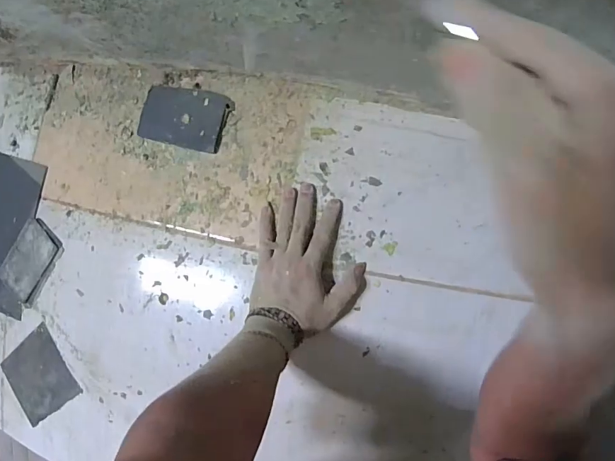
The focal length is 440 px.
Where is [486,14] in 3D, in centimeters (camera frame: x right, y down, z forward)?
(6.4, -7.6, 13.2)

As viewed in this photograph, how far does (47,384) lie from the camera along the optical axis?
52.5 cm

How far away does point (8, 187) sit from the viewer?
561 mm

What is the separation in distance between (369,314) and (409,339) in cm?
5.3

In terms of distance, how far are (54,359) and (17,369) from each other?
93 mm

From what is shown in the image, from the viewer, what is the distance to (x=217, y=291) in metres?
0.50

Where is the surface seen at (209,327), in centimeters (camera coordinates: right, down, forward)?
(-11.5, 11.5, 49.6)

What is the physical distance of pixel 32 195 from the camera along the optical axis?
0.55 m

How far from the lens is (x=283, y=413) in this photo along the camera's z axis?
476 mm

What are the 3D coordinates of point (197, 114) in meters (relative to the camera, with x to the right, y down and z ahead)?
(-0.133, -0.139, 0.503)

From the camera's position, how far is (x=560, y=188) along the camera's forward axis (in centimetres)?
11.1

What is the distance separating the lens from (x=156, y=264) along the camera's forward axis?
20.15 inches

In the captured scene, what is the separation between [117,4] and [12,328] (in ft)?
1.63

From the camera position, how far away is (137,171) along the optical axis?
20.66 inches

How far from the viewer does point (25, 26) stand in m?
0.42
